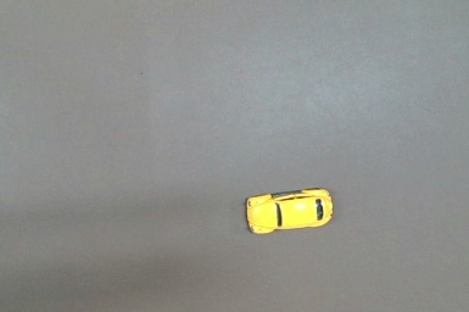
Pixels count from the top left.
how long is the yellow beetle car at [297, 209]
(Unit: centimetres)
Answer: 10.5
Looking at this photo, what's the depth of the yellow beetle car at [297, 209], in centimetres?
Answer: 58.9
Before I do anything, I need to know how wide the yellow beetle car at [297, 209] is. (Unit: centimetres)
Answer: 4.7
